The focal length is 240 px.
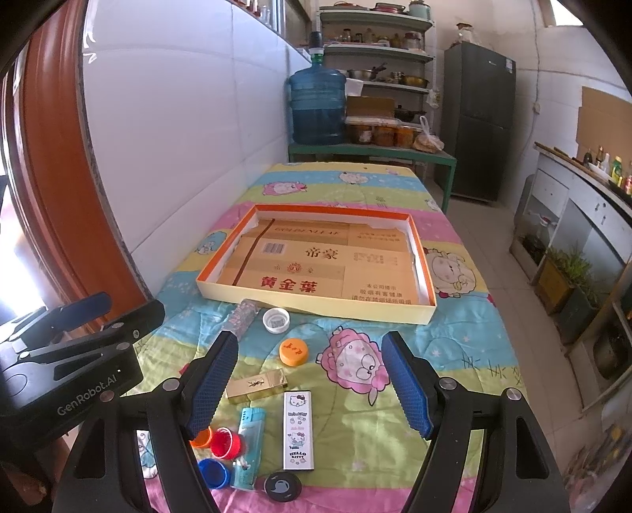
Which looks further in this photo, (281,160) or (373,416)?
(281,160)

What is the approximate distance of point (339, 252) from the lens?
371mm

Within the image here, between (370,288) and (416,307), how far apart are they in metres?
0.078

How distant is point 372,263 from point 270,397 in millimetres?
233

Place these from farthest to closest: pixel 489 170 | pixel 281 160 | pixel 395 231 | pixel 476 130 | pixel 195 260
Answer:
pixel 489 170
pixel 476 130
pixel 281 160
pixel 395 231
pixel 195 260

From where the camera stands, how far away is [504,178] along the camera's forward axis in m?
1.681

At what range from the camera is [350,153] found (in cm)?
101.5

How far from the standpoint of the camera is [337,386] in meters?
0.219

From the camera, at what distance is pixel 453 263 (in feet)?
1.166

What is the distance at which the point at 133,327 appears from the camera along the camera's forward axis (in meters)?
0.107

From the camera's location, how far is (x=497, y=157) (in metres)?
1.517

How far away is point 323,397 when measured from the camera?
209 millimetres

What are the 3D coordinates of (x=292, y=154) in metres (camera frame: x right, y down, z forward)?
(-0.089, -0.552, 1.066)

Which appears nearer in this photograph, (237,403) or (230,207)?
(237,403)

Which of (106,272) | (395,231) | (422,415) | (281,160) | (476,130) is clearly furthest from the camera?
(476,130)

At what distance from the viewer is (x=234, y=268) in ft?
1.169

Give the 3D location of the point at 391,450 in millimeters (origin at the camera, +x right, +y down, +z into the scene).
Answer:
(70, 158, 162)

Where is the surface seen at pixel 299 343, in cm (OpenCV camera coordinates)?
(-1.3, 7.6, 24.6)

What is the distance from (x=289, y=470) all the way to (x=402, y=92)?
2535 mm

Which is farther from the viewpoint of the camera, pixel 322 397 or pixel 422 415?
pixel 322 397

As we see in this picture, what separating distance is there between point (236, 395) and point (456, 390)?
0.192m

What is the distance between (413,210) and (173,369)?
1.751 feet

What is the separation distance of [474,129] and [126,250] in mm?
2278
